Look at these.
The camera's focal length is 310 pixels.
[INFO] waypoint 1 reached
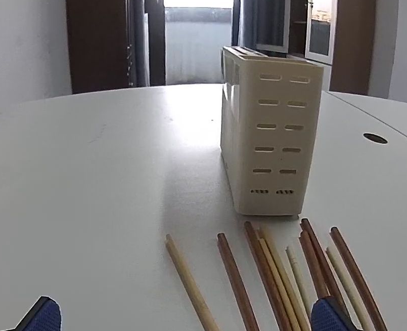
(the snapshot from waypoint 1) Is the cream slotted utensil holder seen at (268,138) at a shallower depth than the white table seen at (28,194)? yes
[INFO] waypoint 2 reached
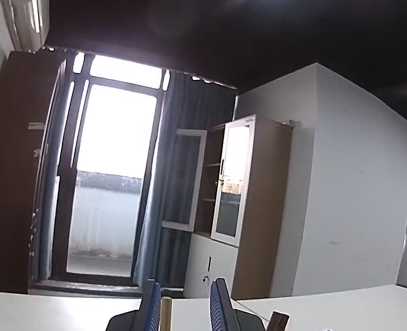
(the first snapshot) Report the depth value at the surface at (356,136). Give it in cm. That's 56.1 centimeters.
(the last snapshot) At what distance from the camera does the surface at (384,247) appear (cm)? About 270.5 centimeters.
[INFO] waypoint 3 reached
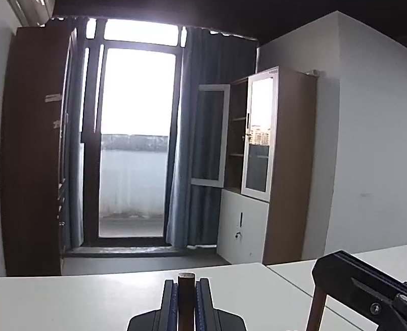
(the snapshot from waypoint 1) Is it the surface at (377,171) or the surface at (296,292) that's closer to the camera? the surface at (296,292)
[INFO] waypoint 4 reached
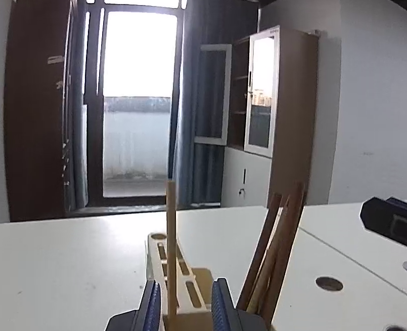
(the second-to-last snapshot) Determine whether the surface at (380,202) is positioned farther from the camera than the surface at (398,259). yes
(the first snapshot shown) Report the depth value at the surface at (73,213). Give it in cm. I'd estimate 30.1 centimeters.
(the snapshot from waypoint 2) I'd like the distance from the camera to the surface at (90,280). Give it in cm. I'd say 294.4 centimeters.
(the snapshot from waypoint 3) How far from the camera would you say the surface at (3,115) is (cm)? About 177.3 centimeters from the camera.
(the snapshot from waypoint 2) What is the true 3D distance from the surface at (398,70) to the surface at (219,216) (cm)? Somewhere around 236.8 centimeters.
